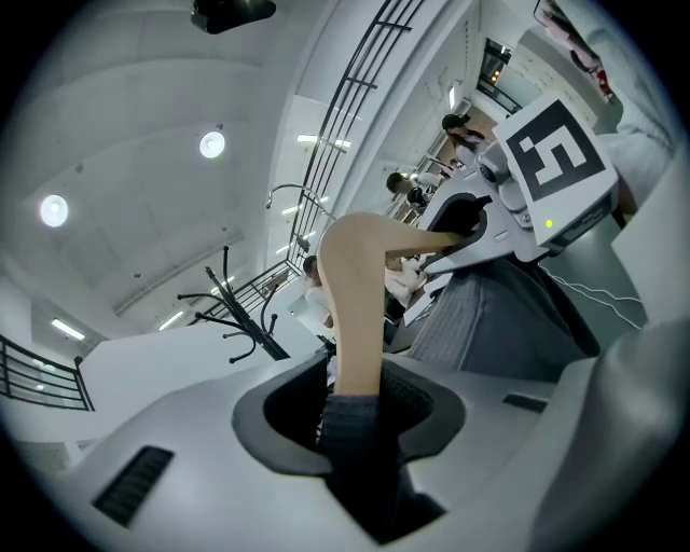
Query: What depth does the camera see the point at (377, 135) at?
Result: roughly 2483 millimeters
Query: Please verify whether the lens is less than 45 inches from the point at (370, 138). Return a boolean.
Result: false
